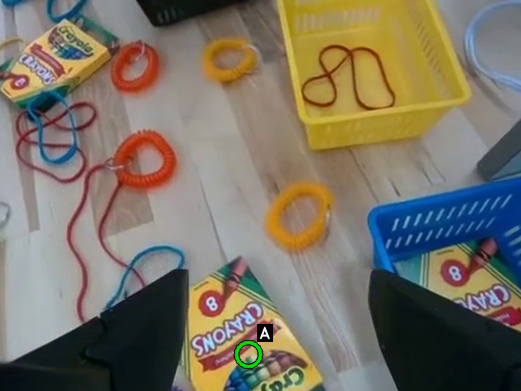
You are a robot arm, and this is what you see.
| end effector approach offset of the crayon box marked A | 4 inches |
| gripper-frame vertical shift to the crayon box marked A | down by 4 inches |
